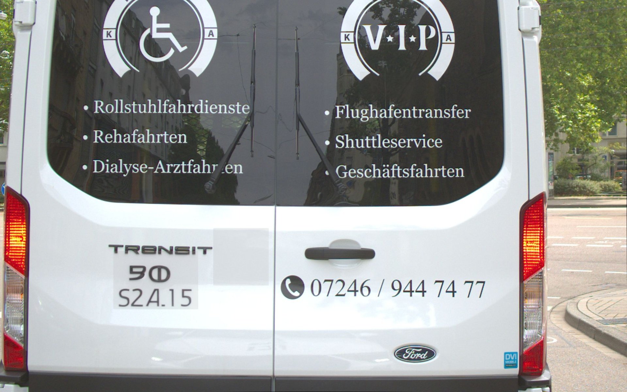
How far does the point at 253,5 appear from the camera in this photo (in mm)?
3845

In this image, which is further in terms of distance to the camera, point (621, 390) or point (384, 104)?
point (621, 390)

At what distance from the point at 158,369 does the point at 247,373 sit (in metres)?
0.30

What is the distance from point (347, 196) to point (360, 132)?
0.23 meters

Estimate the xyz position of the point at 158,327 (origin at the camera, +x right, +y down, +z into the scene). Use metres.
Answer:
(-0.52, 0.45, 3.77)

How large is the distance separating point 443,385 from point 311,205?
746 millimetres

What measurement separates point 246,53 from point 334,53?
0.30 m

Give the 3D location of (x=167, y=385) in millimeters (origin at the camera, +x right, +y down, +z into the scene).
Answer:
(-482, 643, 3751)

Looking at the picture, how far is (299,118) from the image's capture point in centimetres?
378

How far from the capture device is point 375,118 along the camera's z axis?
3835 mm

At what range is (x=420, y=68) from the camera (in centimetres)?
390

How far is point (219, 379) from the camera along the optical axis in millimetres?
3722

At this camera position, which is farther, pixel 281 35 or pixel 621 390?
pixel 621 390

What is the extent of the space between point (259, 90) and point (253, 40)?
19 centimetres

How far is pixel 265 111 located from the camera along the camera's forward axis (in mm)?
3678

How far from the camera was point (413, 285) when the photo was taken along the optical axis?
12.5 ft

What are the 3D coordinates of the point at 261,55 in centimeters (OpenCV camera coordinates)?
(-17, -46, 381)

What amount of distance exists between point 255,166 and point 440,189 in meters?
0.63

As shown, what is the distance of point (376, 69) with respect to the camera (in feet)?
12.6

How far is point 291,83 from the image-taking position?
375 centimetres
